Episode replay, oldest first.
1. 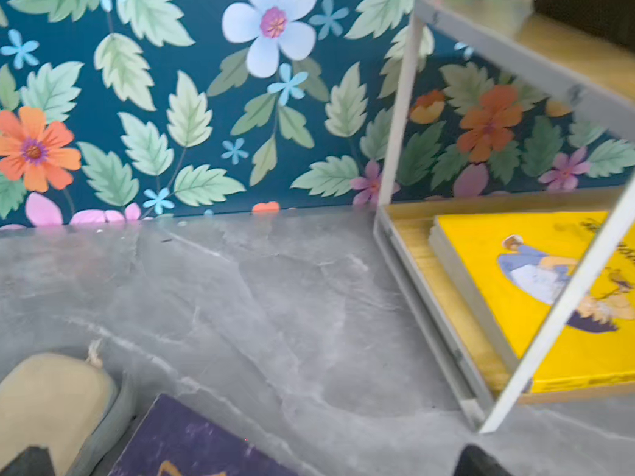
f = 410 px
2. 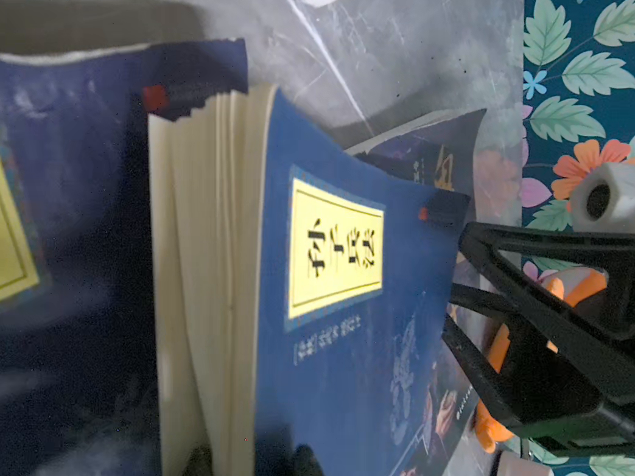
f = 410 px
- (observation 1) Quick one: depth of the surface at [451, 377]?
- 317 millimetres.
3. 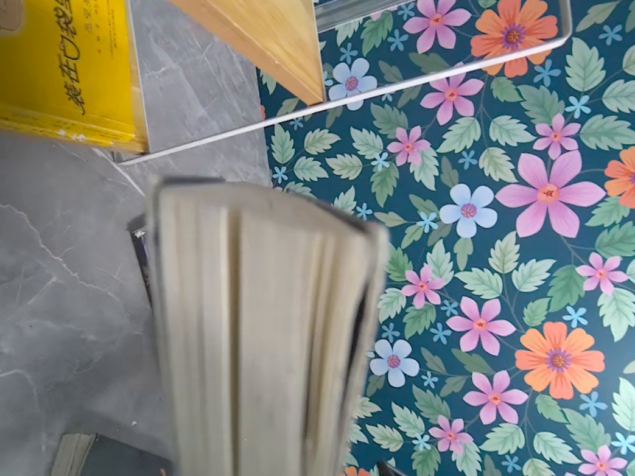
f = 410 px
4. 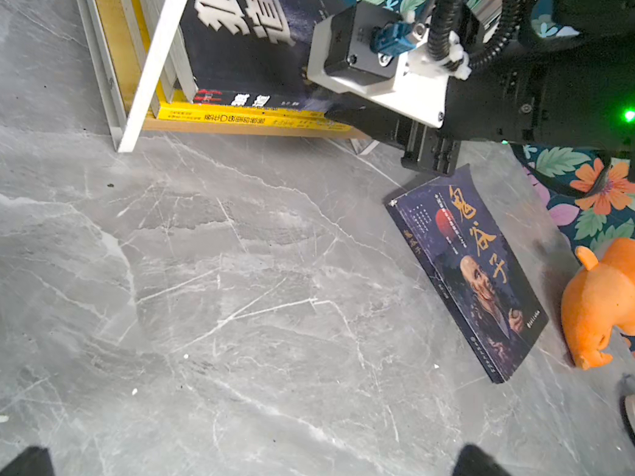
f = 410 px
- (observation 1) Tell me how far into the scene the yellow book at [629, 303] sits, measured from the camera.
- 331 millimetres.
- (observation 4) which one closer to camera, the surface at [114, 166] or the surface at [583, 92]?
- The surface at [583, 92].
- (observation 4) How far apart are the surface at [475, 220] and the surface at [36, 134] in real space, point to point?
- 487 millimetres.
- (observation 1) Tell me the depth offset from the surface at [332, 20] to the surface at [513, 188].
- 167 millimetres.
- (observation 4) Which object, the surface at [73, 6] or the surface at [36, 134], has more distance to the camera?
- The surface at [73, 6].
